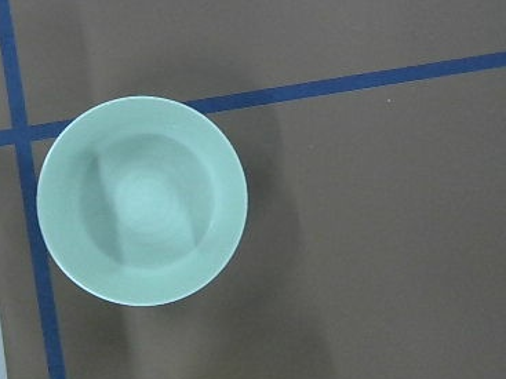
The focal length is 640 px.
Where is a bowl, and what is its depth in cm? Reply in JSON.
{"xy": [141, 201], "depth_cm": 40.4}
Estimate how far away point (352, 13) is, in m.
0.423
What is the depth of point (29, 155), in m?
0.416
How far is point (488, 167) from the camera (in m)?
0.410
